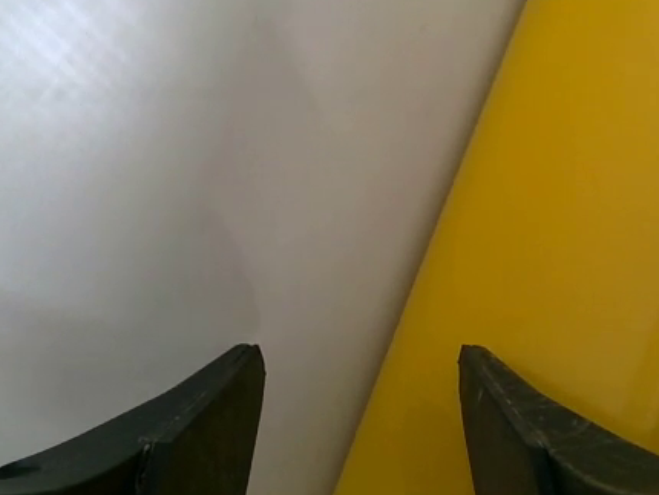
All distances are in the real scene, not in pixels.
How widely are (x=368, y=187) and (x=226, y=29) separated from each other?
60 mm

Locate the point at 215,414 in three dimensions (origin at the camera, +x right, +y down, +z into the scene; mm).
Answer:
(-21, 30, 109)

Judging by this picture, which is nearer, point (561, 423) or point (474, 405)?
point (561, 423)

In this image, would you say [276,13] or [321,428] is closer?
[276,13]

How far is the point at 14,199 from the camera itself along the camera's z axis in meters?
0.116

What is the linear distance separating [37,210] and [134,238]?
0.020 meters

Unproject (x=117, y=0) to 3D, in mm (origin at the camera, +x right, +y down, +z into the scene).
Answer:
(-40, -46, 121)

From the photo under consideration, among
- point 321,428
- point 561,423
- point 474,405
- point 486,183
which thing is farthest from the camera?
point 321,428

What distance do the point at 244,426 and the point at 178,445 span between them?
41mm

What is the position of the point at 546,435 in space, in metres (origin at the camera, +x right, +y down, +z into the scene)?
(0.031, 0.027, 0.083)

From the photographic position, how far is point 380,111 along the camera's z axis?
172 millimetres

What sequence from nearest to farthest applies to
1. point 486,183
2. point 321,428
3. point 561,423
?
point 561,423
point 486,183
point 321,428

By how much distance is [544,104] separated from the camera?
144mm

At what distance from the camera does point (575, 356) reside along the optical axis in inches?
4.61

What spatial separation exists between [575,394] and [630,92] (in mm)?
66

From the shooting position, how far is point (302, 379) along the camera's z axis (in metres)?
0.175

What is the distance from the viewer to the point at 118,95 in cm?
12.4

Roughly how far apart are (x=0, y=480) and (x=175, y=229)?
0.075 m

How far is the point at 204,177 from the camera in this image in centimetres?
14.0

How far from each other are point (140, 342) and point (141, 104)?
5.2 centimetres

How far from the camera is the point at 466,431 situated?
0.130 metres

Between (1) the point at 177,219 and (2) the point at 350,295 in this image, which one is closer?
(1) the point at 177,219

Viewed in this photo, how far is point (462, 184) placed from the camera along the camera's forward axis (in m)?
0.161
